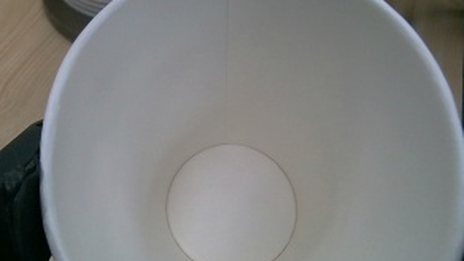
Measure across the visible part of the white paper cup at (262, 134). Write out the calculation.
True size: about 8.6 cm
Edges: (43, 134), (461, 134)
Size in the image = 461 - 43 = 418 px
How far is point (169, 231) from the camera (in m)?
0.14
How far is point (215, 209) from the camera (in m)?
0.15
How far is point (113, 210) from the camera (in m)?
0.09
